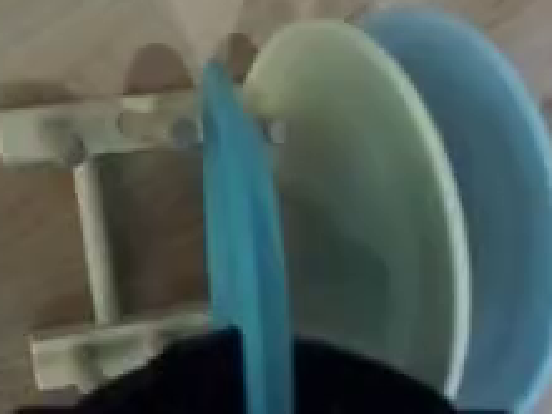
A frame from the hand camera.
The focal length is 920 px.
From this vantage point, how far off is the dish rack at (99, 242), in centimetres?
27.9 cm.
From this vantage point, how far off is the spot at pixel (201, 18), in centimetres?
28.7 cm.
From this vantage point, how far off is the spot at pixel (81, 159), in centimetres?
27.3 cm.
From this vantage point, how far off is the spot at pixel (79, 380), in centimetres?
27.5 cm.
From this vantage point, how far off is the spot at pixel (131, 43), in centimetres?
28.2 cm.
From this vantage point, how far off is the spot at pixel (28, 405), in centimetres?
28.3 cm.
